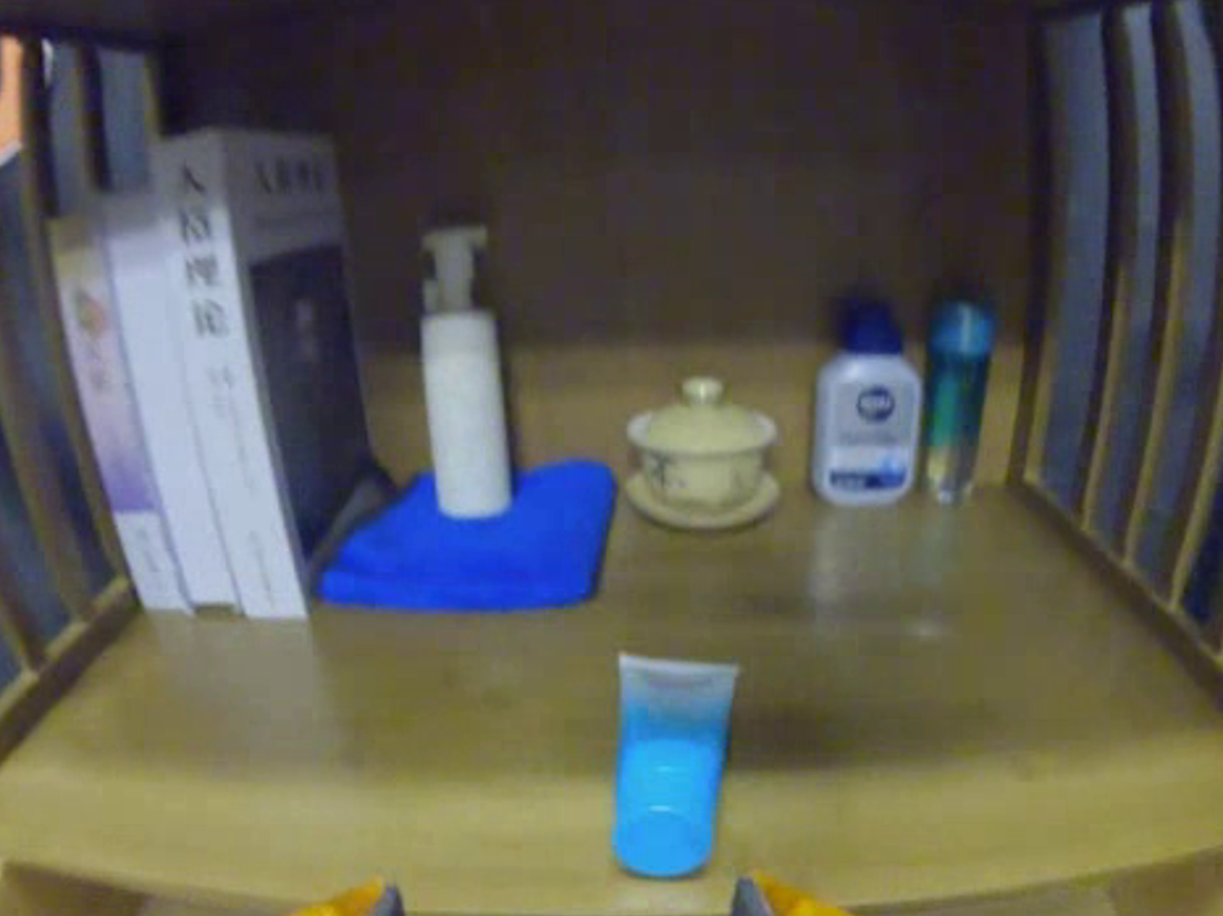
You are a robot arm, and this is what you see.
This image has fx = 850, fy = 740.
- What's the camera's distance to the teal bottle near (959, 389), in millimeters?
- It's about 474 mm away.
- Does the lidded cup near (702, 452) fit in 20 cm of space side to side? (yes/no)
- Yes
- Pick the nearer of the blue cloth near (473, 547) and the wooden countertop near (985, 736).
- The wooden countertop is nearer.
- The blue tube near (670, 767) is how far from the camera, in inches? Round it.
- 10 in.
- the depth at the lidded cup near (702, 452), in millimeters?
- Its depth is about 443 mm.
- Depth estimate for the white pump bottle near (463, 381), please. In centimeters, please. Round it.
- The white pump bottle near (463, 381) sits about 46 cm away.
